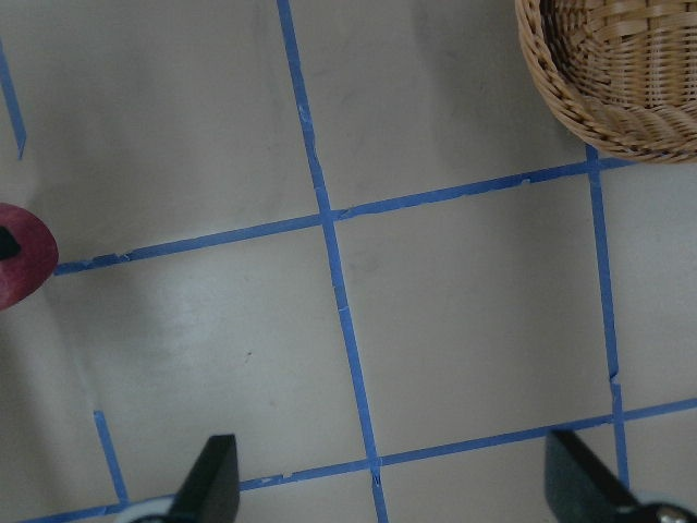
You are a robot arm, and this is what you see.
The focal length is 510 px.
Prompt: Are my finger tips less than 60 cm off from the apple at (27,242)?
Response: yes

